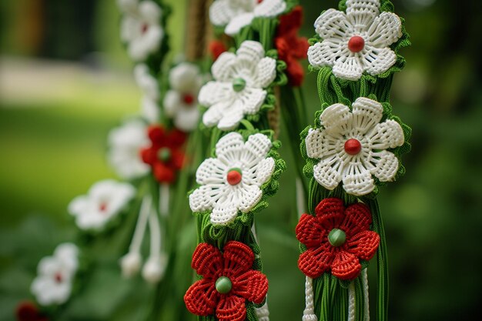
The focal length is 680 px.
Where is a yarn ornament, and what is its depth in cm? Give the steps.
Position in the image: (164, 152)
Opposite edges: (162, 127), (165, 182)
Apparent span = √((165 - 162)² + (182 - 127)²) = 55 px
Physical span ≈ 5.0 cm
Depth = focal length × physical span / apparent span = 680 × 5.0 / 55 = 61.8 cm
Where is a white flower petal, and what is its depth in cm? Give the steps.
Position in the image: (366, 114)
Opposite edges: (359, 132), (371, 99)
Apparent span = √((371 - 359)² + (132 - 99)²) = 35 px
Physical span ≈ 2.1 cm
Depth = focal length × physical span / apparent span = 680 × 2.1 / 35 = 40.8 cm
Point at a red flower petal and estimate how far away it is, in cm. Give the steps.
Position in the image: (202, 297)
Opposite edges: (195, 314), (209, 279)
Apparent span = √((209 - 195)² + (314 - 279)²) = 38 px
Physical span ≈ 2.3 cm
Depth = focal length × physical span / apparent span = 680 × 2.3 / 38 = 41.2 cm
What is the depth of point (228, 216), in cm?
41.3
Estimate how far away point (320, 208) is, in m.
0.411
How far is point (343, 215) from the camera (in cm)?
41.4
